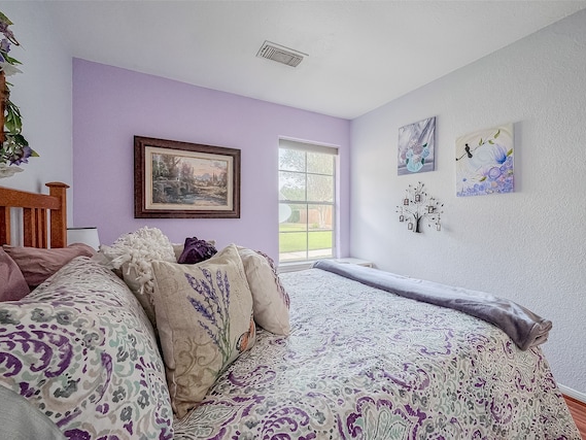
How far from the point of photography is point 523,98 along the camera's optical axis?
203 cm

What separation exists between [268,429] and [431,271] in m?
2.50

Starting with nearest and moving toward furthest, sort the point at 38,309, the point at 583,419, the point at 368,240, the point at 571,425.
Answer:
the point at 38,309
the point at 571,425
the point at 583,419
the point at 368,240

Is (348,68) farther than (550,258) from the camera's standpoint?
Yes

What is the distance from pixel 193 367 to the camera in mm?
744

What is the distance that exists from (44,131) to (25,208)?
73cm

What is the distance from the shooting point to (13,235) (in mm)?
1242

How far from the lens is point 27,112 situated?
1.47m

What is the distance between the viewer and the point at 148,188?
2541 millimetres

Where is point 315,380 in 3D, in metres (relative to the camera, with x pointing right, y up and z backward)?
(0.07, -0.49, -0.81)

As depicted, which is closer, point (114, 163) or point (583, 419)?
point (583, 419)

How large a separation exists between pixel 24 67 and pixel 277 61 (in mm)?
1678

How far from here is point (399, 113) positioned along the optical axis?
9.95 ft

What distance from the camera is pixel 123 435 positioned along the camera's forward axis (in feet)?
1.53

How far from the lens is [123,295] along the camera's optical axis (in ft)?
2.35

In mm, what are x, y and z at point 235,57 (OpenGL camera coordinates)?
(-486, 1377, -2279)

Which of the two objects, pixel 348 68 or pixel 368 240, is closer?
pixel 348 68

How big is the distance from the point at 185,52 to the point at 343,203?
2.47 meters

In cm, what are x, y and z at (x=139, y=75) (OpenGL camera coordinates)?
(-143, 134, -251)

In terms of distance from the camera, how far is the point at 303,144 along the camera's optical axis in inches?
135

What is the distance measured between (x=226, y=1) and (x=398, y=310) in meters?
2.12

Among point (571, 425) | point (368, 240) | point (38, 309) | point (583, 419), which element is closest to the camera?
point (38, 309)

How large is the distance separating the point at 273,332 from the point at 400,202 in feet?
7.79
